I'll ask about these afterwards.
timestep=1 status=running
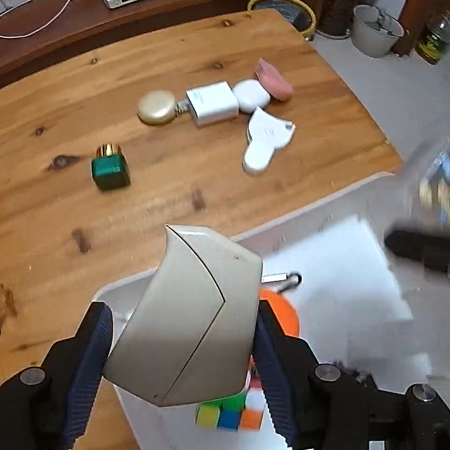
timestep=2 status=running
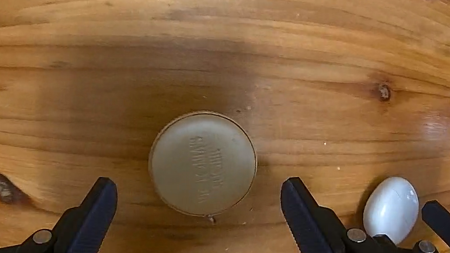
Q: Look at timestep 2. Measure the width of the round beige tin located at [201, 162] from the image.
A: 5.2 centimetres
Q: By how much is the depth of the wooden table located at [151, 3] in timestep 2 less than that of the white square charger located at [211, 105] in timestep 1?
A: 25.1 centimetres
